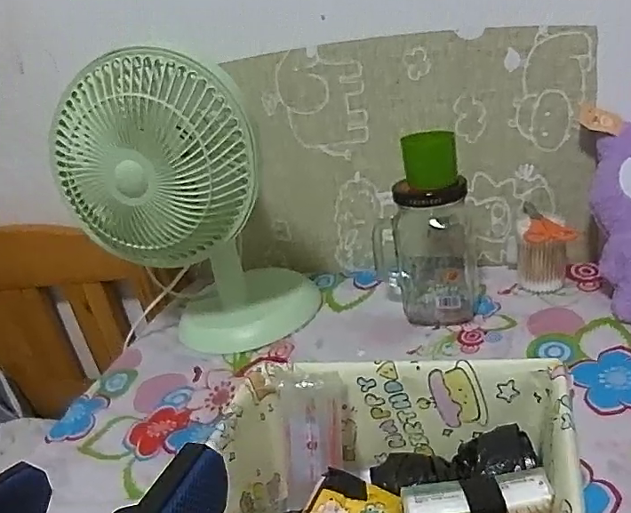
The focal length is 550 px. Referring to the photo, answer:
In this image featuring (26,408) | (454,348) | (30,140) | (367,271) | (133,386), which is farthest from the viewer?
(26,408)

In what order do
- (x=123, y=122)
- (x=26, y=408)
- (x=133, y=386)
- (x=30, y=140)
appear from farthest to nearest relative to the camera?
(x=26, y=408)
(x=30, y=140)
(x=133, y=386)
(x=123, y=122)

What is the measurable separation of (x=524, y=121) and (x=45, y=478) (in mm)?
558

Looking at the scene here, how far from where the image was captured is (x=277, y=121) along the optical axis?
64.7cm

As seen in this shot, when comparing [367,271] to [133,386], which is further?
[367,271]

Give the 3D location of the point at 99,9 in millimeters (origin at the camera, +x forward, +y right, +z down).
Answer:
(650, -308, -330)

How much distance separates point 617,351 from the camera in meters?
0.421

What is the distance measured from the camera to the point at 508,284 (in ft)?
1.888

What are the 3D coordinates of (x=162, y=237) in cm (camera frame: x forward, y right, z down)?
(48.8, -14.1, -1.8)

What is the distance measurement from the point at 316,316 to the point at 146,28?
428mm

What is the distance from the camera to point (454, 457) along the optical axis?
1.017ft

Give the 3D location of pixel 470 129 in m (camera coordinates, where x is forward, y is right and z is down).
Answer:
(0.582, 0.168, -0.144)

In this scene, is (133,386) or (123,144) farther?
(133,386)

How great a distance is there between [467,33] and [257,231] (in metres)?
0.358

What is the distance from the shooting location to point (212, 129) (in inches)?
17.60

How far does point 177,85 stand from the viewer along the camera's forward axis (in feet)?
1.420

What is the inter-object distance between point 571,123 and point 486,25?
144mm

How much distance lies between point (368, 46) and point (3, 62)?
58.3 centimetres

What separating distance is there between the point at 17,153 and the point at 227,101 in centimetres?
53.9

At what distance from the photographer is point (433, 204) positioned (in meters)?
0.478

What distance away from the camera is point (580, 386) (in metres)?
0.393

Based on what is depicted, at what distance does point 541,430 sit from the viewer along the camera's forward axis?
0.294 m

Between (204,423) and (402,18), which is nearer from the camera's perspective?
(204,423)
